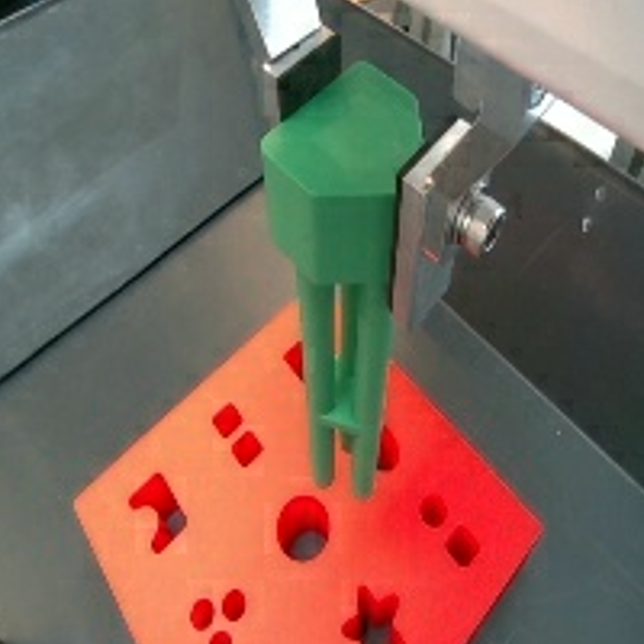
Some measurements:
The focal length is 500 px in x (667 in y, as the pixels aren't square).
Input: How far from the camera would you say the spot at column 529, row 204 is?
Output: around 36 cm
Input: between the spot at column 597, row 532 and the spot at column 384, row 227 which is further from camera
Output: the spot at column 597, row 532
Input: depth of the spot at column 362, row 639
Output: around 33 cm
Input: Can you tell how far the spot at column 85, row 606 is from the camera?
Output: around 36 cm
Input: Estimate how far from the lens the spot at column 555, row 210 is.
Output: around 35 cm
